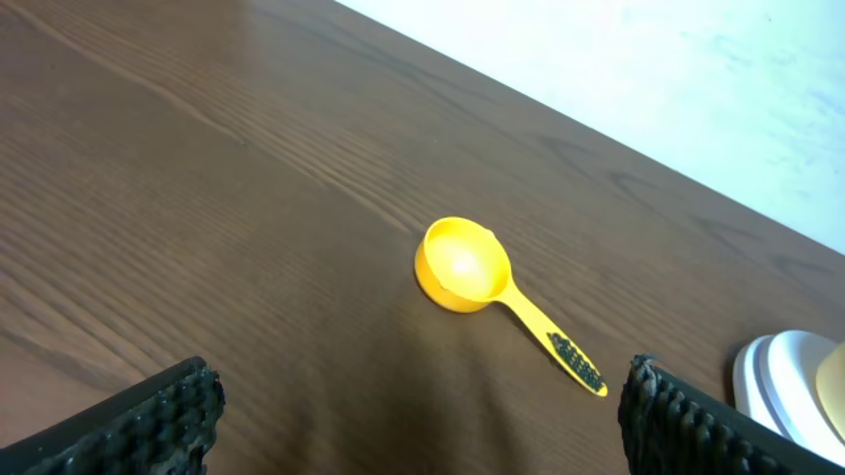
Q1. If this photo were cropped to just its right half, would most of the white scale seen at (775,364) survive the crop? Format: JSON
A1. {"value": "yes"}

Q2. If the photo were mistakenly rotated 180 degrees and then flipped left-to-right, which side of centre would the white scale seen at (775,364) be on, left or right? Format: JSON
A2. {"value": "right"}

